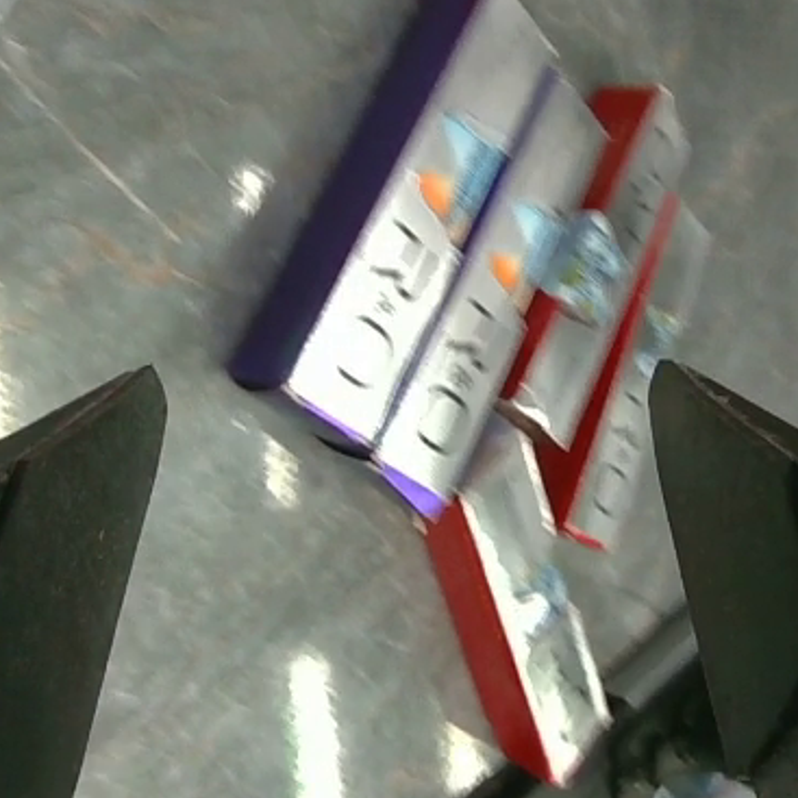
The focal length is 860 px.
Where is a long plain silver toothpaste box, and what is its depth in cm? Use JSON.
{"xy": [472, 344], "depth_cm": 34.6}
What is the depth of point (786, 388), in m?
0.691
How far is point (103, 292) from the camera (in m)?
0.278
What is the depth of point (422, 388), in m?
0.330
